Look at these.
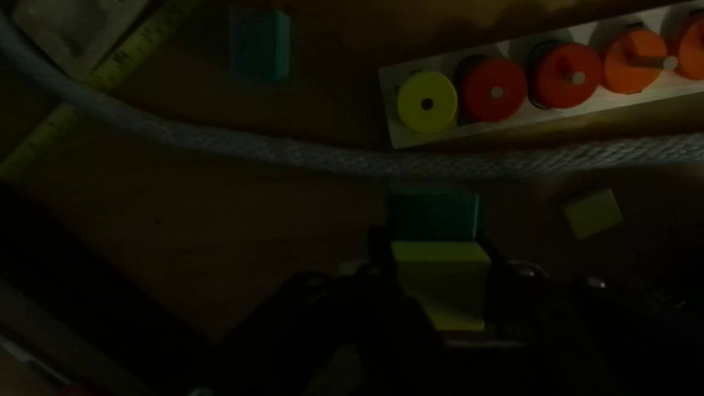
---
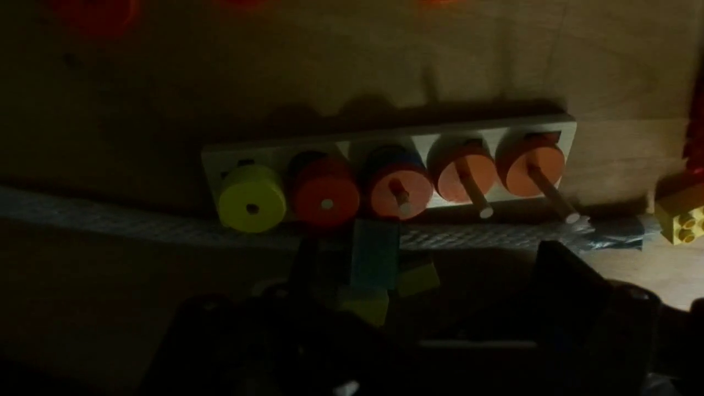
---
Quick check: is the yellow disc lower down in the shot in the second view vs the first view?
yes
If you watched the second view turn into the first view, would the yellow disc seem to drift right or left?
right
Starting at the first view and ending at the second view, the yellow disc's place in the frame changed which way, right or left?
left
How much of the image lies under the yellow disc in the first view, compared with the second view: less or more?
more
